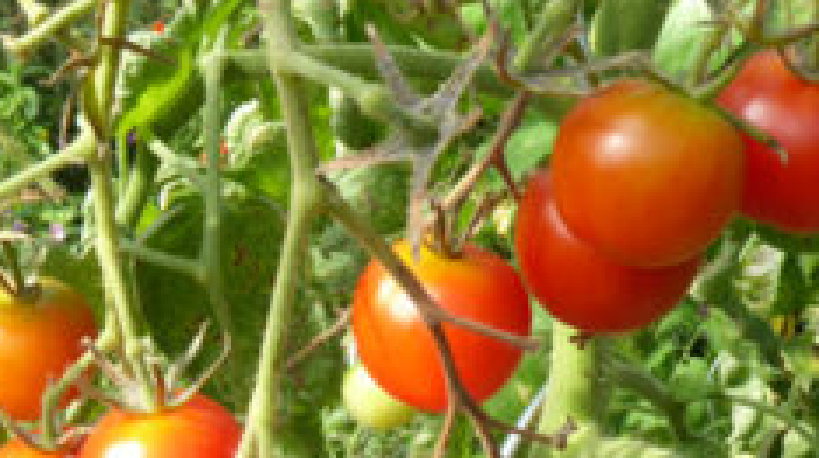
**Question:** What is the depth value of the ripe red tomato at <645, 173> (metres)?
**Answer:** Around 0.440m.

**Question:** Give me the range from the camera to the point at <607, 162>. Measure in metres.
**Answer:** Around 0.444m.

**Question:** Find the depth of the point at <628, 8>. Measure in metres.
**Answer:** Around 0.547m.

